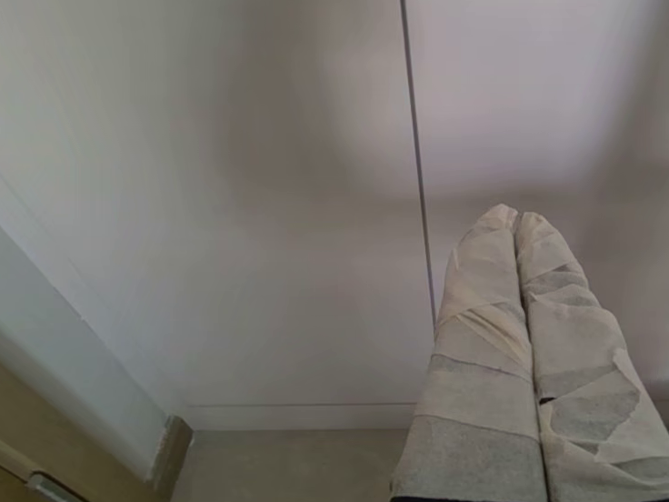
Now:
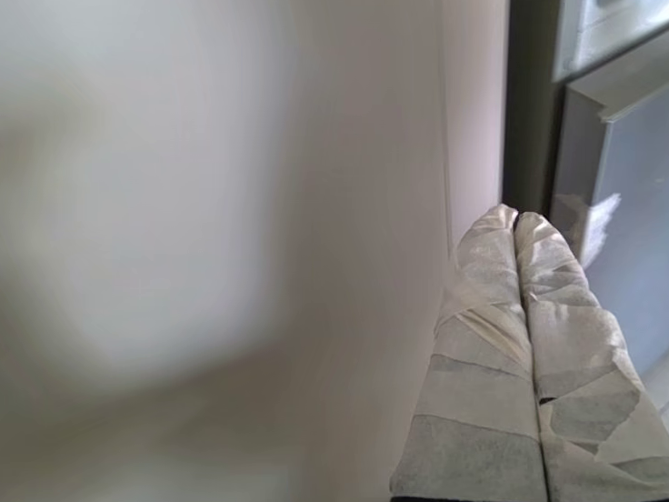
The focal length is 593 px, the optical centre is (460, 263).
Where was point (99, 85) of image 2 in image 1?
out of view
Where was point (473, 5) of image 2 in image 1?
out of view
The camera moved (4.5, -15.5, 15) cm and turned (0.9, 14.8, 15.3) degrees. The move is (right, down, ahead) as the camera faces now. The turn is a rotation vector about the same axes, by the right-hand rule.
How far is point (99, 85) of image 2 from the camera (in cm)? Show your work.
In image 1: out of view, so can't triangulate
Depth ~ 28.2 cm
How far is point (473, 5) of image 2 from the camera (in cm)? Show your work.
In image 1: out of view, so can't triangulate
Depth ~ 38.0 cm
